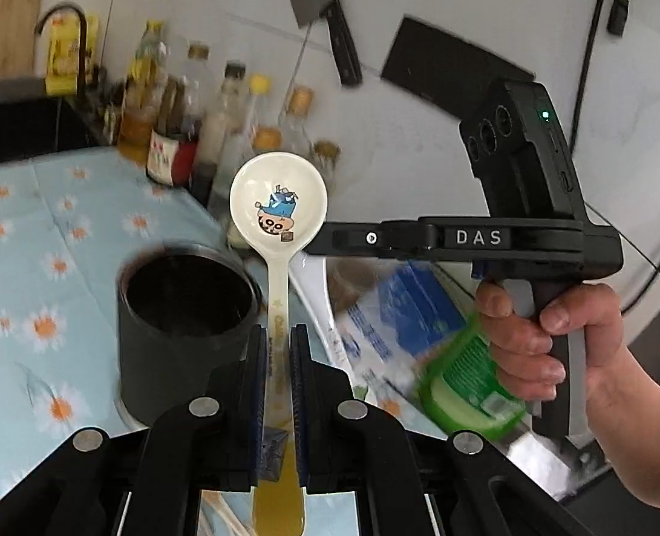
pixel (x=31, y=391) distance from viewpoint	268 millimeters.
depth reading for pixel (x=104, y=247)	452 millimeters.
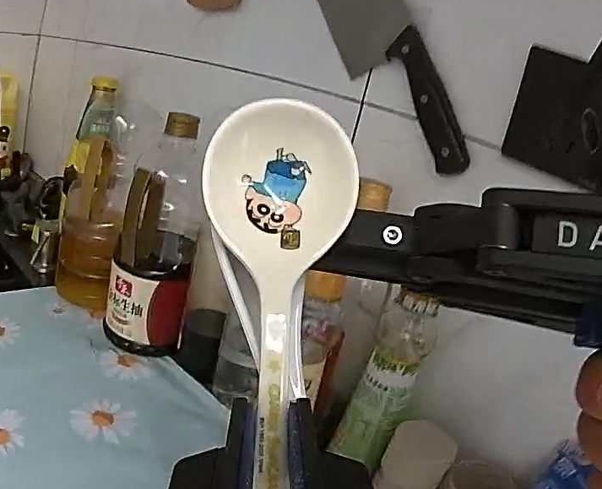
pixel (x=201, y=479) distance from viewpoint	90 millimeters.
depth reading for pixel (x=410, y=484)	360 millimeters.
